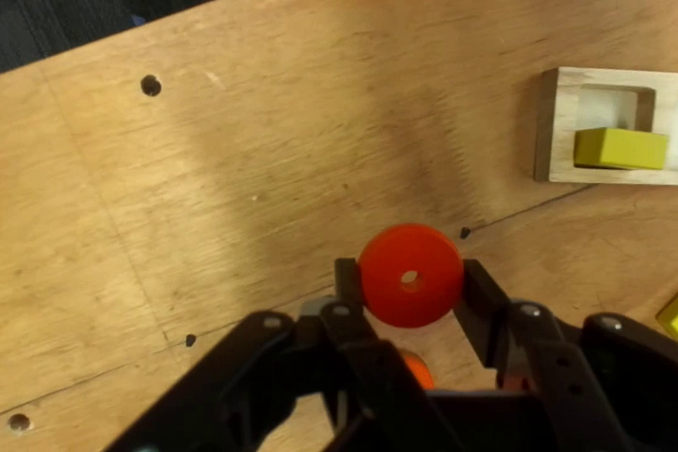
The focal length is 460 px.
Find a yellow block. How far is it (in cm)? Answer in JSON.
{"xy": [609, 148], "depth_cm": 20.3}
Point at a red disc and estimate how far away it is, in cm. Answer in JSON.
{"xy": [412, 264], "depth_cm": 15.7}
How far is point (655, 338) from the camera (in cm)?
11.3
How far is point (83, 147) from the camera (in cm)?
20.8
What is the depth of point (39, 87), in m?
0.203
